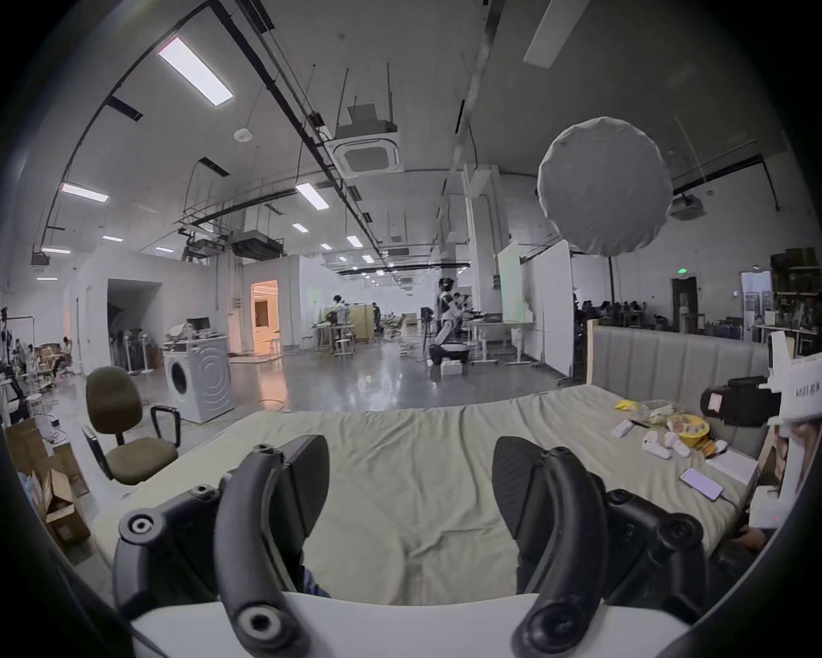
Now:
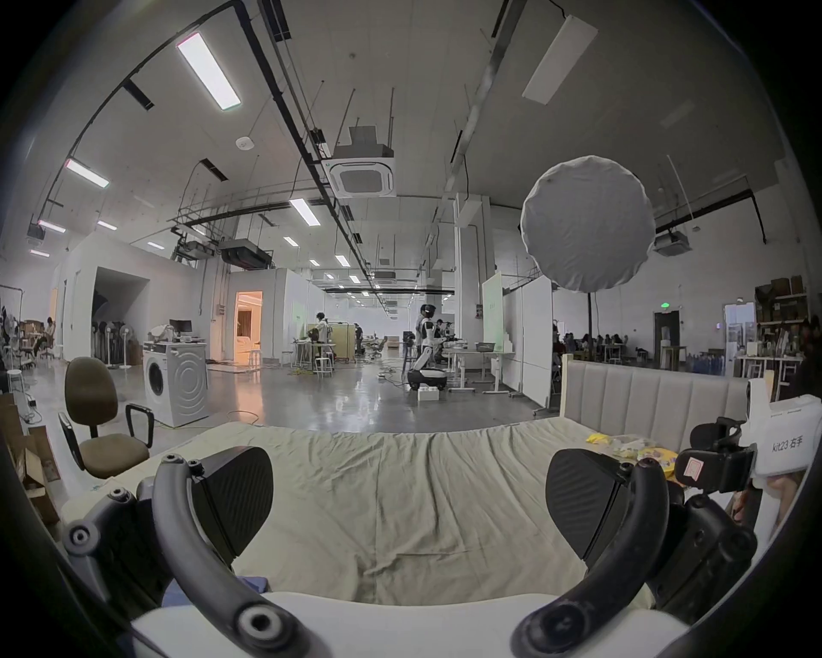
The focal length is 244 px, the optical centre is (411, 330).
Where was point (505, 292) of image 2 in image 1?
[522, 261]
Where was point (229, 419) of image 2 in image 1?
[256, 408]
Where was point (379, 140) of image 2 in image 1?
[380, 117]
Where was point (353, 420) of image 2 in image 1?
[377, 399]
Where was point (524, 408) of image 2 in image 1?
[547, 377]
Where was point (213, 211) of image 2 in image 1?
[218, 207]
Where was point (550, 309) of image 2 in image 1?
[570, 276]
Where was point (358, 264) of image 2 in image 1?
[370, 243]
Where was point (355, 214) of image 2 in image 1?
[363, 194]
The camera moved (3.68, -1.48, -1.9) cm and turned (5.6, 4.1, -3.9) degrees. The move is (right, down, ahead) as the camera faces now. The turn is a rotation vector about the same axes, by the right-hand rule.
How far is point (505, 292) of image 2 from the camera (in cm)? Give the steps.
In image 1: (522, 261)
Lens distortion: too large to triangulate
Depth by eye ~ 451.4 cm
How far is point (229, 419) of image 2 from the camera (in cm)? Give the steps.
In image 1: (256, 408)
Lens distortion: too large to triangulate
Depth by eye ~ 218.9 cm
